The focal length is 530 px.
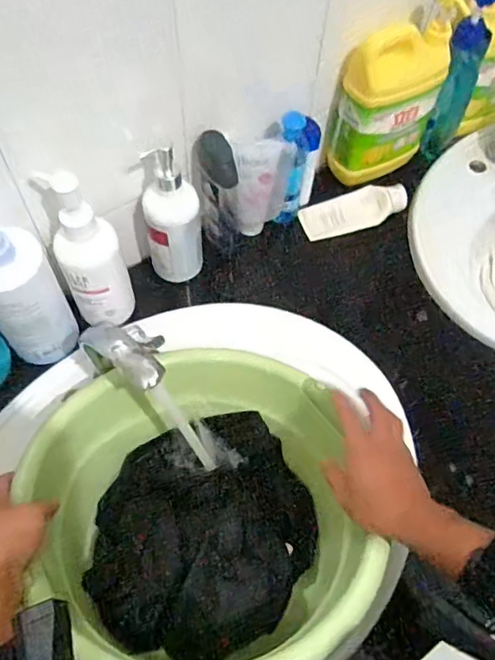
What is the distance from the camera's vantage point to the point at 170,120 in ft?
2.152

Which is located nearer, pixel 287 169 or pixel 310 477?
pixel 310 477

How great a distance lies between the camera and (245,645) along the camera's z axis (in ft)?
1.676

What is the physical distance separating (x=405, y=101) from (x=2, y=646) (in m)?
0.752

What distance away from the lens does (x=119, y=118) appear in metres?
0.638

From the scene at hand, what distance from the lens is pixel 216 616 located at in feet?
1.724

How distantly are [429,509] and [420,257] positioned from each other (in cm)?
41.7

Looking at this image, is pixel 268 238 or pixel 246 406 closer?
pixel 246 406

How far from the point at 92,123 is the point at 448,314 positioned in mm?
515

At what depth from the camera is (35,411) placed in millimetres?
617

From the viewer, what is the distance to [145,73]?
623 mm

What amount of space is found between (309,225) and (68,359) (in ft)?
1.298

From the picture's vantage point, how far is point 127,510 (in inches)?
23.14

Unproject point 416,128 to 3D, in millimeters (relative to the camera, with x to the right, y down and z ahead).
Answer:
(244, -288, 784)

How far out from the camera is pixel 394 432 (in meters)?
0.527

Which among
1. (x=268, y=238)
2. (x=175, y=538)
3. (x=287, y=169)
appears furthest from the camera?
(x=268, y=238)

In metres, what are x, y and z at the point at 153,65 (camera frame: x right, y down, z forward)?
(-0.106, -0.296, 0.620)

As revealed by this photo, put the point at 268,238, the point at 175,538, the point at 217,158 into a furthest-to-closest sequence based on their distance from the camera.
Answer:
1. the point at 268,238
2. the point at 217,158
3. the point at 175,538

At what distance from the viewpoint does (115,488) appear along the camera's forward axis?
23.78 inches

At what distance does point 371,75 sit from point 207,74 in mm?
205

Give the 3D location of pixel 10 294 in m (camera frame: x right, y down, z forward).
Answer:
(-0.235, -0.034, 0.534)

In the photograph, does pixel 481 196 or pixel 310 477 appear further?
pixel 481 196

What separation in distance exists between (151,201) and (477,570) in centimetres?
50.8
